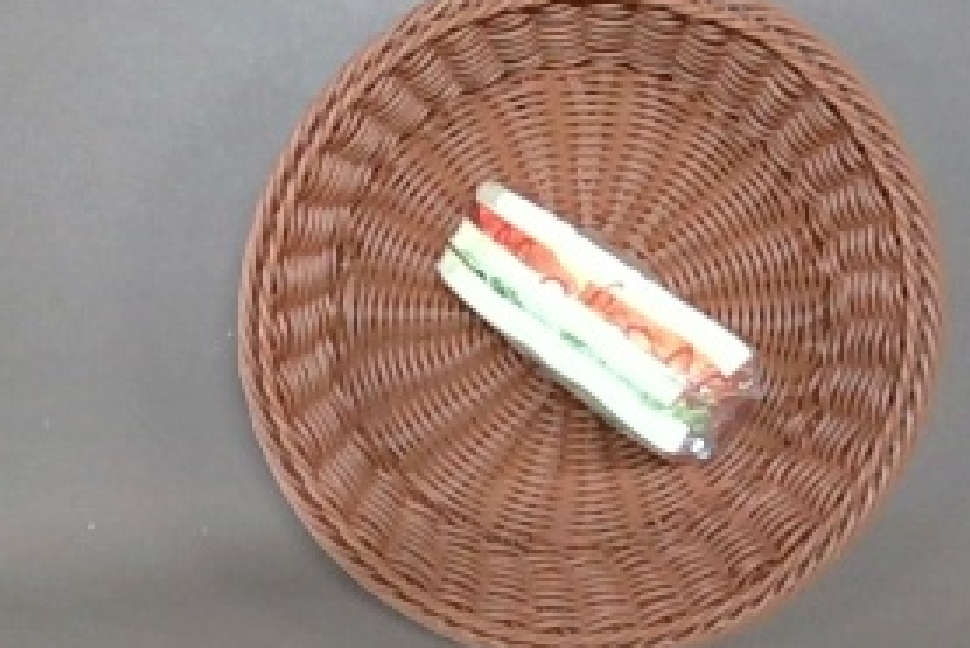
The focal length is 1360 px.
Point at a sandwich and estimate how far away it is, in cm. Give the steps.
Position in the image: (607, 320)
Edge pixels: (557, 379), (633, 266)
Apparent size = √((633 − 557)² + (379 − 266)²) = 136 px
True size ≈ 5.3 cm
Depth = focal length × true size ÷ apparent size = 1360 × 5.3 ÷ 136 = 53.0 cm
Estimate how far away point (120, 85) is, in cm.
61.2
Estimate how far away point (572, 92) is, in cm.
59.6
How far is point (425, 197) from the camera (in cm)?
60.4
